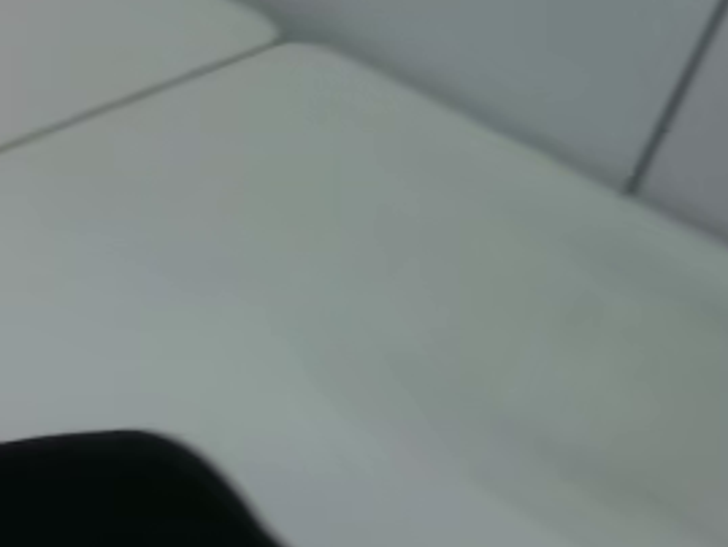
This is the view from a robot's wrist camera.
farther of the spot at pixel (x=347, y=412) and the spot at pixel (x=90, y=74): The spot at pixel (x=90, y=74)
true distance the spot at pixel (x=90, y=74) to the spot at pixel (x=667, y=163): 0.301 metres
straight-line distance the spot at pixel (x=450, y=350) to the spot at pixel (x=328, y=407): 0.085 metres
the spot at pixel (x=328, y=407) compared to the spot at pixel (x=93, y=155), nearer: The spot at pixel (x=328, y=407)
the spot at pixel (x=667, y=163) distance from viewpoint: 0.846 metres
